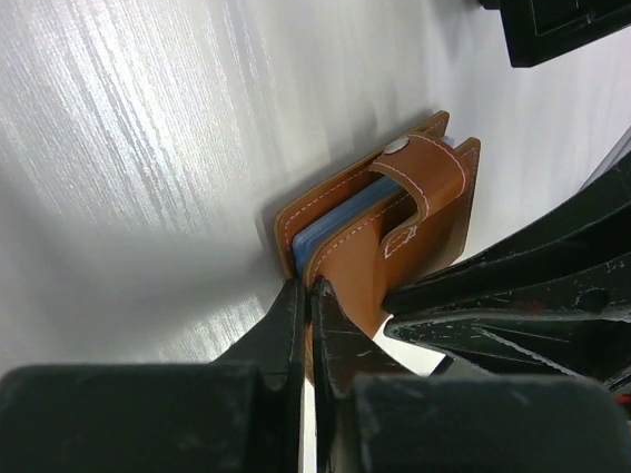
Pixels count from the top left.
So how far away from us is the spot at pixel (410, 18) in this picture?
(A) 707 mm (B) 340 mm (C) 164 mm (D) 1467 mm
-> C
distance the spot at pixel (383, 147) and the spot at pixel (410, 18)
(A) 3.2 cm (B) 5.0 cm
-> B
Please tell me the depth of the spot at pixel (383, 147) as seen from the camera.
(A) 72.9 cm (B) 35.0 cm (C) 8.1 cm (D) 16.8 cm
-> D
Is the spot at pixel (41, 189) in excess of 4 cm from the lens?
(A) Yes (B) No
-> A
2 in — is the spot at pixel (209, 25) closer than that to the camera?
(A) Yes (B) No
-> B
